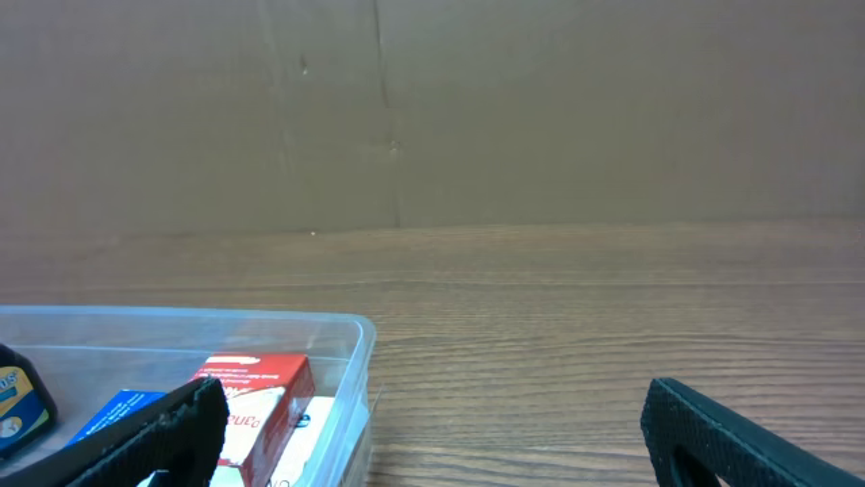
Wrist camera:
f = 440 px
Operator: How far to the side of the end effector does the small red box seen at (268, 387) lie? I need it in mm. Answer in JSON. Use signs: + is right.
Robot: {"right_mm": -96}
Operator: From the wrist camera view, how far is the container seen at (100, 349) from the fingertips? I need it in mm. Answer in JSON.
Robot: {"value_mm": 331}
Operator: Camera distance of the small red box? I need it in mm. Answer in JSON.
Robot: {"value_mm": 261}
